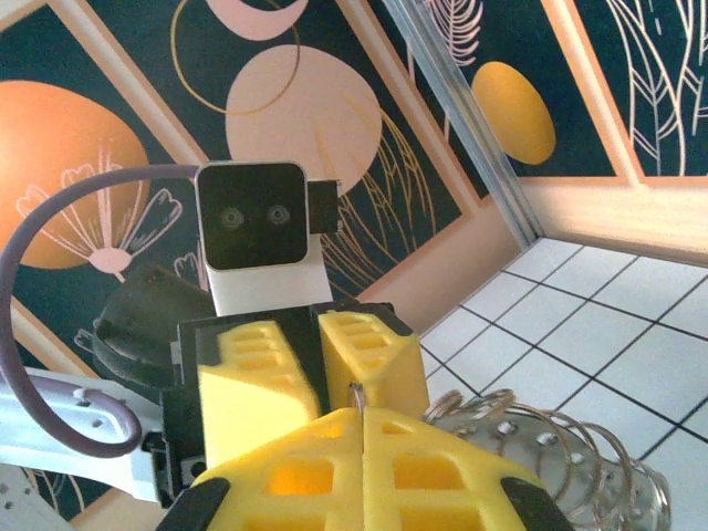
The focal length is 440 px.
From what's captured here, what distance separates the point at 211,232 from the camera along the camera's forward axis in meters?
0.174

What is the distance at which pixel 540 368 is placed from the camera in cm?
54.7

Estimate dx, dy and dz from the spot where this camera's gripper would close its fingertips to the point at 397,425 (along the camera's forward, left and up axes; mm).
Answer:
(-12, -6, 6)

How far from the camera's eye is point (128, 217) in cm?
66.2

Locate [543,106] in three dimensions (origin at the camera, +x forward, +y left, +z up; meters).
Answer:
(0.615, -0.270, 0.232)

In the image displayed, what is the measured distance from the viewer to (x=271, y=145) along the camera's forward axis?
2.295 ft

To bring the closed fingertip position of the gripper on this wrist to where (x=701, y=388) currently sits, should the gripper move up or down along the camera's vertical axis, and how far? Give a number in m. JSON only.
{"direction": "down", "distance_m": 0.078}

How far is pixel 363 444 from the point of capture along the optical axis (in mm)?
73

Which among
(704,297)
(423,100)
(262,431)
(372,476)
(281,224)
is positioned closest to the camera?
(372,476)

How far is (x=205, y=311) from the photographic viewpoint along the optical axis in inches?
9.62

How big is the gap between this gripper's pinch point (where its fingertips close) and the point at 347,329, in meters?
0.054

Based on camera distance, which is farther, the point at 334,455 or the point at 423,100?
the point at 423,100

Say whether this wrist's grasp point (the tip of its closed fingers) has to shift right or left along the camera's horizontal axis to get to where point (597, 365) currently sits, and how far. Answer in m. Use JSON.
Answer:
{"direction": "right", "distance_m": 0.279}

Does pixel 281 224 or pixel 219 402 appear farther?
pixel 281 224

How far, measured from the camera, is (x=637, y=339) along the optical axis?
49.5cm

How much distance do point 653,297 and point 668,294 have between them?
1.6 centimetres

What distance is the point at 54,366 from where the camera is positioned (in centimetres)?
67.7

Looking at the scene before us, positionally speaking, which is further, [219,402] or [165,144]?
[165,144]

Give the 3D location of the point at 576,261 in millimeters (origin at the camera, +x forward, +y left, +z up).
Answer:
(677, -348, 13)

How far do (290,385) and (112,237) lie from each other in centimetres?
66.3

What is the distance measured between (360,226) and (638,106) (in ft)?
1.410

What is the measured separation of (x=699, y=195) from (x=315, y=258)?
51.9 centimetres

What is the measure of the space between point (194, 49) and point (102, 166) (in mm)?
220

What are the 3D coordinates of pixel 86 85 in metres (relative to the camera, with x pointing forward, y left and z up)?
(0.612, 0.378, 0.261)

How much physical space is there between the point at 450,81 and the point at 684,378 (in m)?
0.547

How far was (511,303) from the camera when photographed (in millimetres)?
690

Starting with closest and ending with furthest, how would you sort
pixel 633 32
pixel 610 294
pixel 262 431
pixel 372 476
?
pixel 372 476 < pixel 262 431 < pixel 633 32 < pixel 610 294
